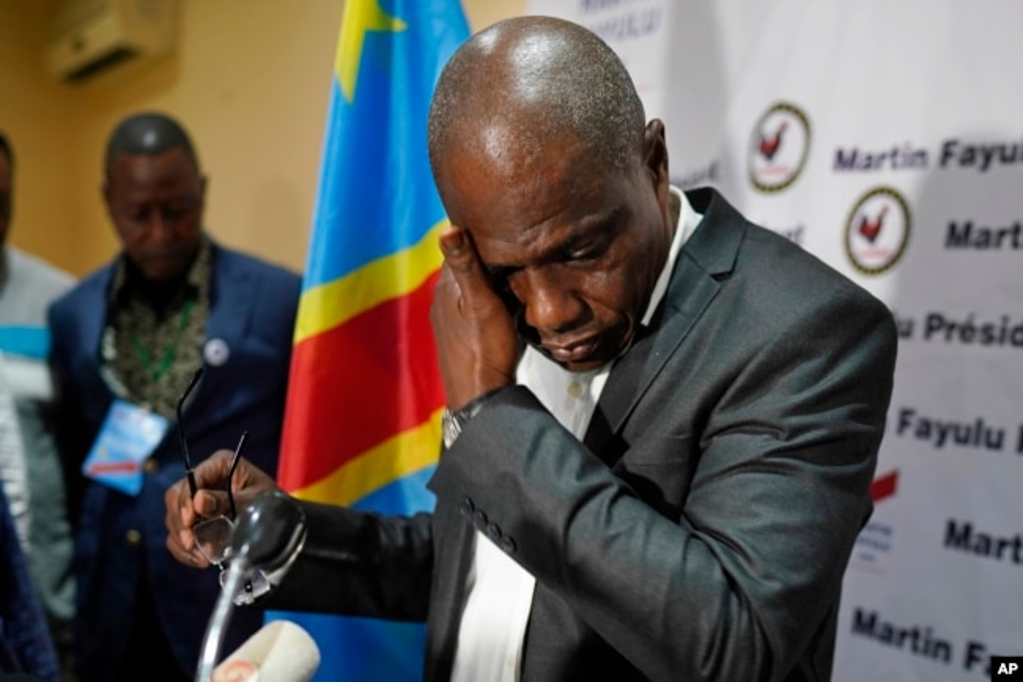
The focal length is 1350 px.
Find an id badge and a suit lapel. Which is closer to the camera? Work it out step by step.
Id badge: pixel (125, 446), depth ≈ 174.8 cm
Suit lapel: pixel (669, 320), depth ≈ 104.1 cm
Compare the depths: 104.1 < 174.8
Answer: suit lapel
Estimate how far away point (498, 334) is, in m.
0.997
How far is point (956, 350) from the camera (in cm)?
140.0
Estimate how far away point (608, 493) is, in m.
0.940
